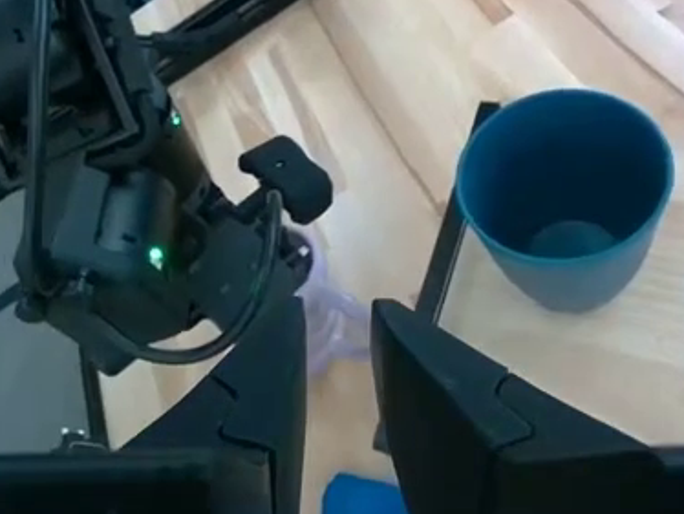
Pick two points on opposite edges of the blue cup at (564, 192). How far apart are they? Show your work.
Actual span ≈ 8.0 cm
Edge pixels: (496, 261), (644, 113)
Span in the image = √((644 - 496)² + (261 - 113)²) = 209 px
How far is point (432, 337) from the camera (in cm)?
8.9
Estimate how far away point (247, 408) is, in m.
0.07
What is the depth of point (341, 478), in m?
0.45
